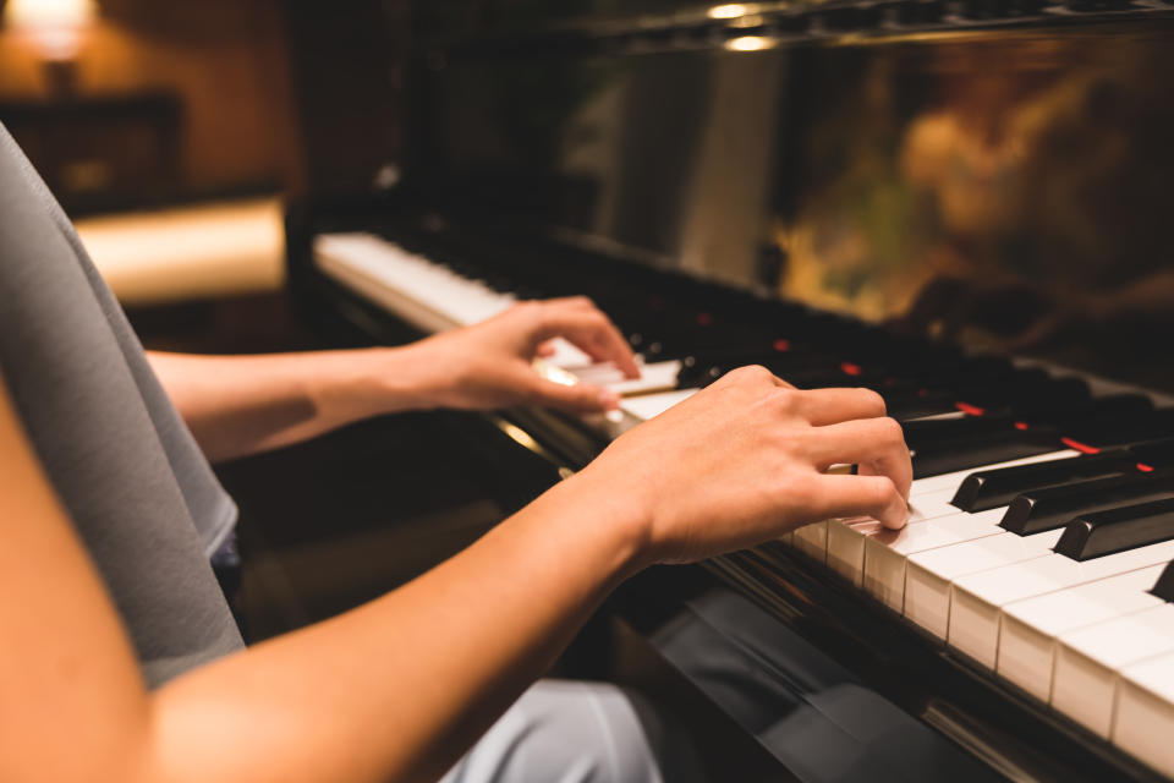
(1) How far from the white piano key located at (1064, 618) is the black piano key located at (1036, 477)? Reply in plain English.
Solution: It comes to 10.5 cm.
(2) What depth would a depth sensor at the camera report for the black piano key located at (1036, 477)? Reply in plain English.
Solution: Around 55.0 cm.
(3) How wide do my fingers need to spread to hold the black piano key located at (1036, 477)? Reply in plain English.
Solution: My estimate is 0.9 cm.
